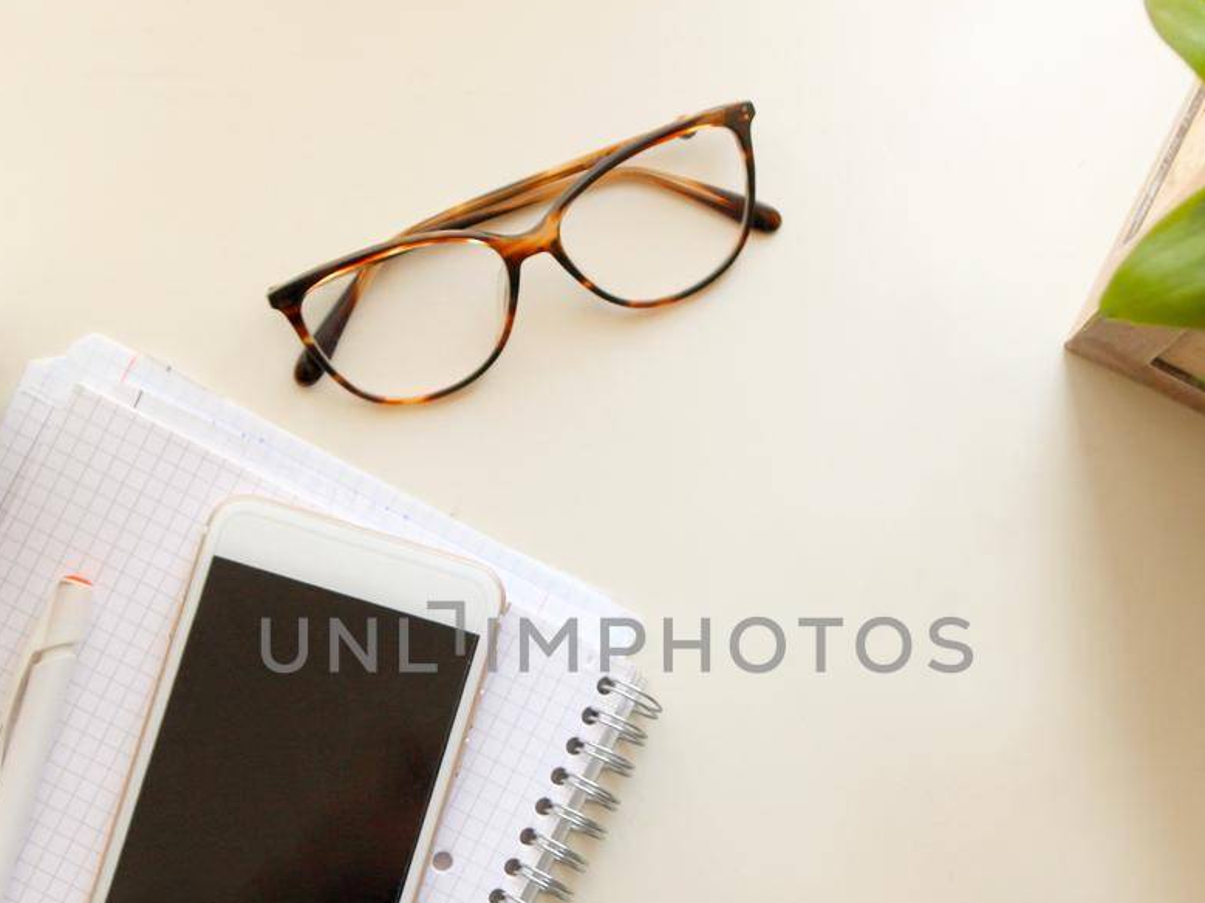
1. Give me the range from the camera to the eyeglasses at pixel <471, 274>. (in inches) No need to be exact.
20 in
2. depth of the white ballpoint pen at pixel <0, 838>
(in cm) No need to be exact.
48 cm
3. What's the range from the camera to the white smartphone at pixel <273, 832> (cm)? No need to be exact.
48 cm
